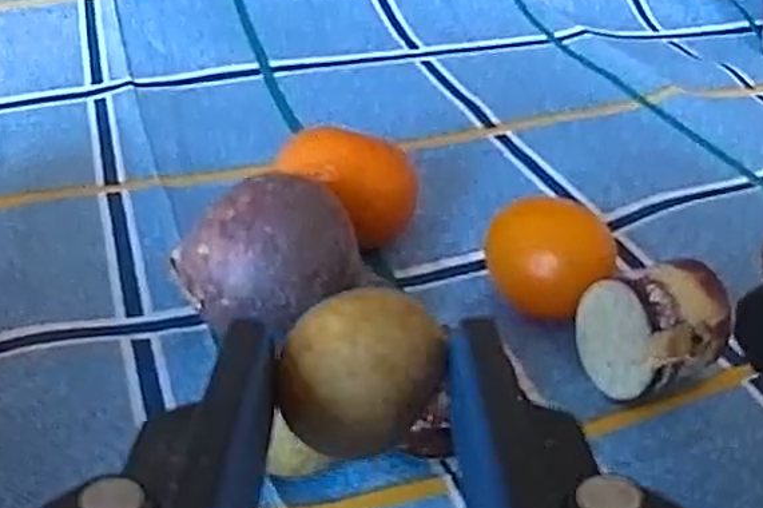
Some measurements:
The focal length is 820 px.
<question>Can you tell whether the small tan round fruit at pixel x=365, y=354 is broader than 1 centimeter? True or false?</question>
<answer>True</answer>
